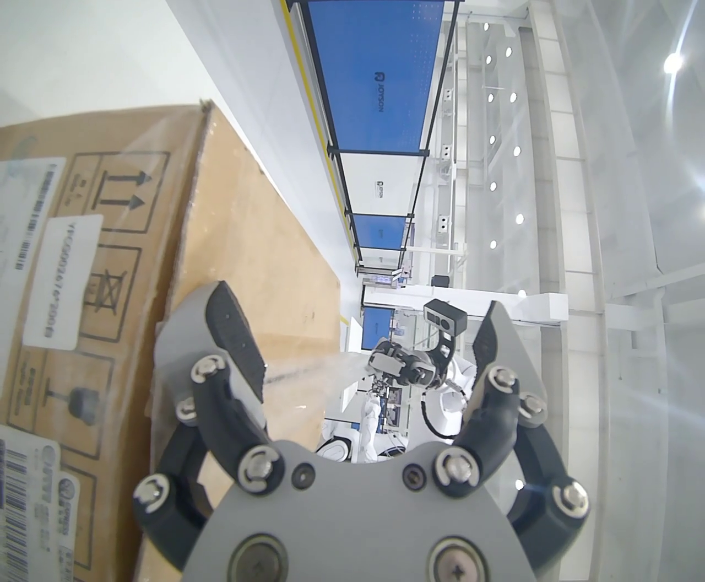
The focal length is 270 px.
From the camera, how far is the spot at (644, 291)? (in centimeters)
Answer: 345.4 cm
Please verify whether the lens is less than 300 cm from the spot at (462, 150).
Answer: no
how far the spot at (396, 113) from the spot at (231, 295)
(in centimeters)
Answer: 286.6 cm
